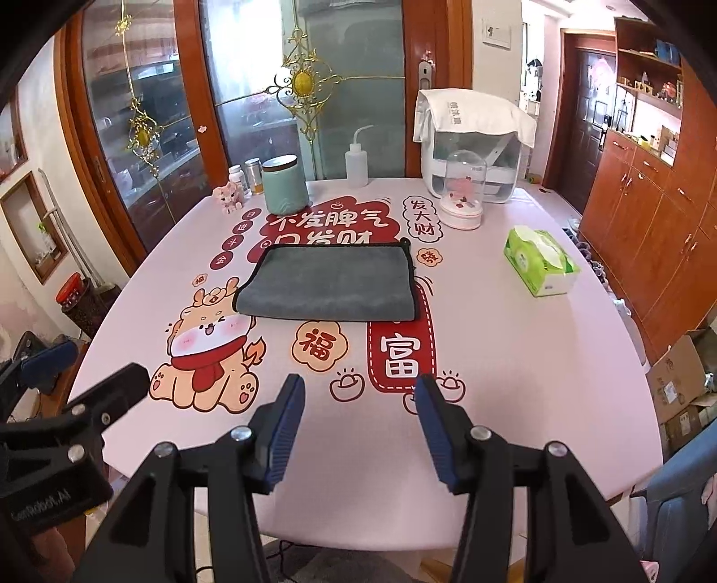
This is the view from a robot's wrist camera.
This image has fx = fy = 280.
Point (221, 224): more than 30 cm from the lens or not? yes
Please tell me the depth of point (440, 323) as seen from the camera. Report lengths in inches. 15.8 in
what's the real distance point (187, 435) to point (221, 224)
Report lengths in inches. 22.5 in
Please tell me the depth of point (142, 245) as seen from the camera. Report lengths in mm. 1063 mm
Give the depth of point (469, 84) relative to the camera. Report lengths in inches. 21.1 in
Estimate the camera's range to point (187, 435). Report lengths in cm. 29.4 cm
